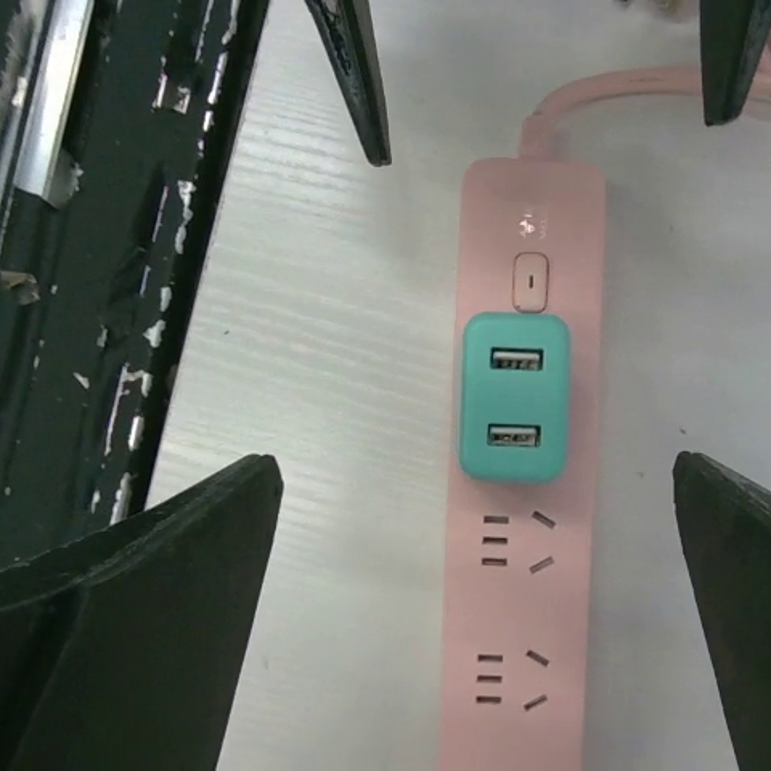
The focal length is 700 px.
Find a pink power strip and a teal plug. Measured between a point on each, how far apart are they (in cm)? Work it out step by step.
Pink power strip: at (532, 201), depth ~ 21.0 cm
Teal plug: at (514, 352), depth ~ 16.4 cm
Gap in the image plane ~ 4.9 cm
Depth gap = 21.0 - 16.4 = 4.6 cm
Total distance = sqrt(gap in the image plane**2 + depth gap**2) = sqrt(4.9**2 + 4.6**2) = 6.7 cm
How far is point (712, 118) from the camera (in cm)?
17.5
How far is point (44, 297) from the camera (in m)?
0.233
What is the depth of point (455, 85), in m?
0.238
